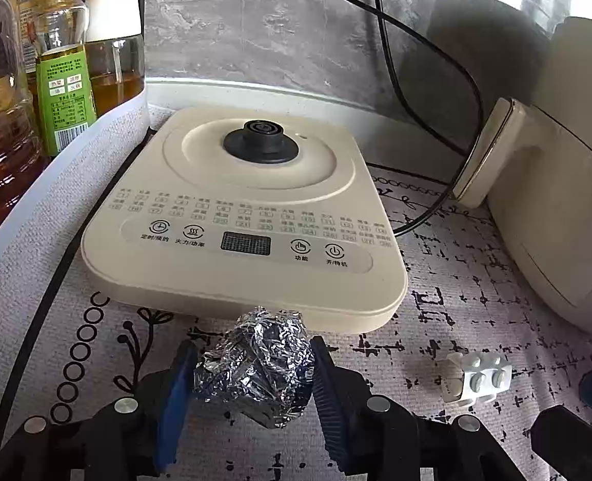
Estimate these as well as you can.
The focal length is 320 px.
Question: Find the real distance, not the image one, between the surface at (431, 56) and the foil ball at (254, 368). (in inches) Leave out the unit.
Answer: 13.0

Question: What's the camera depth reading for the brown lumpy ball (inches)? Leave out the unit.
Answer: brown lumpy ball not visible

